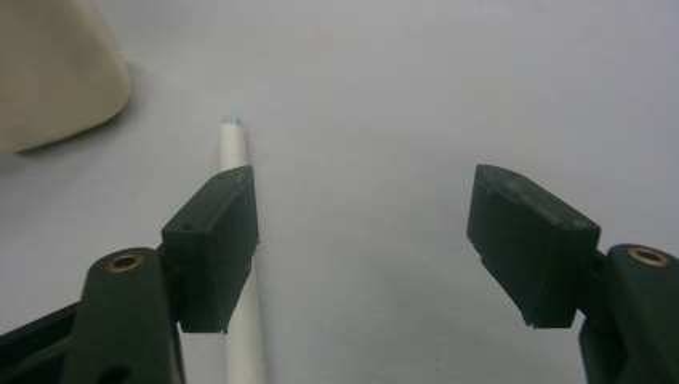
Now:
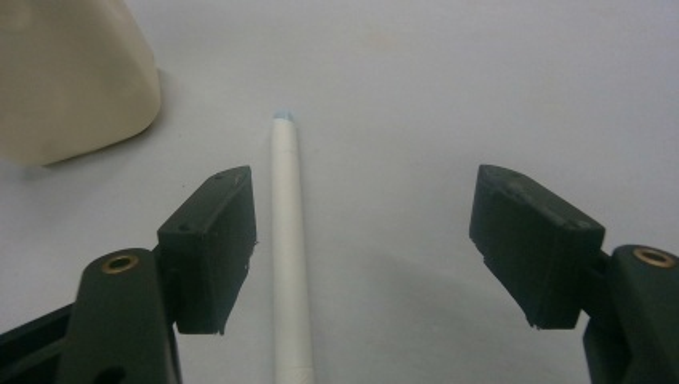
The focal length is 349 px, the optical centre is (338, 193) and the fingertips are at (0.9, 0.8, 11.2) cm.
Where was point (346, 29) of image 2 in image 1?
[296, 31]
